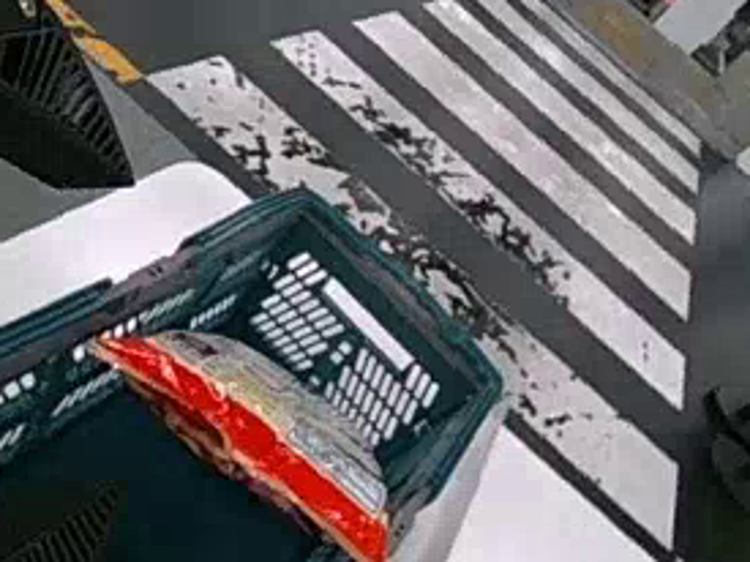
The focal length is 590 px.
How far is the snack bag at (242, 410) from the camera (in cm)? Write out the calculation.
Actual size ≈ 15.4 cm
Edges: (142, 336), (388, 517)
Apparent size = √((388 − 142)² + (517 − 336)²) = 305 px
Depth = focal length × actual size / apparent size = 590 × 15.4 / 305 = 29.8 cm
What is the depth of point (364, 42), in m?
2.881
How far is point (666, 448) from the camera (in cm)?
216.3
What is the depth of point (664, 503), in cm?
197.2
